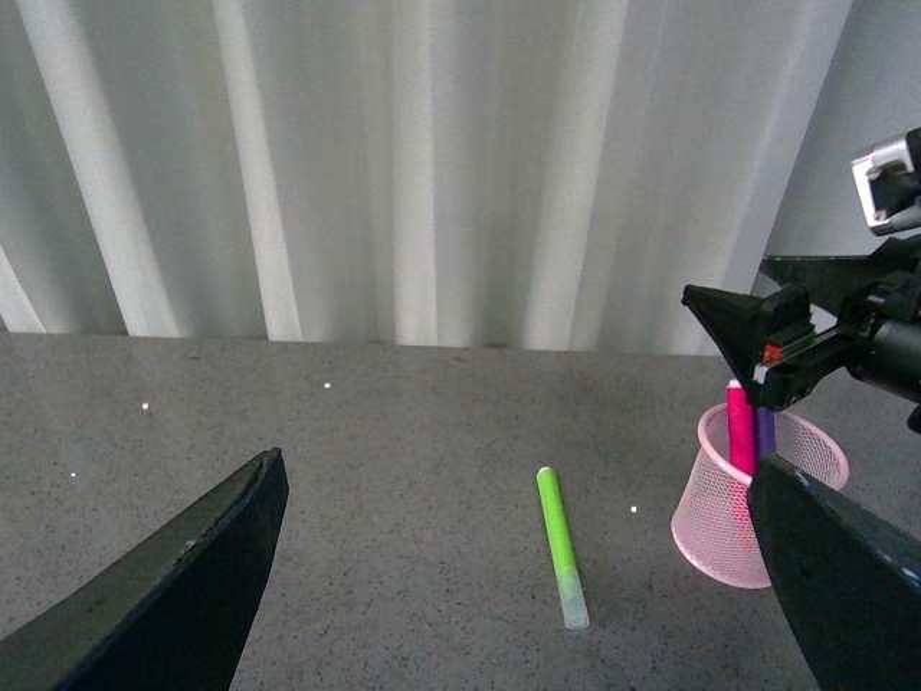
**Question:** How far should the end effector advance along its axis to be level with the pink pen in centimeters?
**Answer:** 19.6

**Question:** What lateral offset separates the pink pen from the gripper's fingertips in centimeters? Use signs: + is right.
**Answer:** 16.7

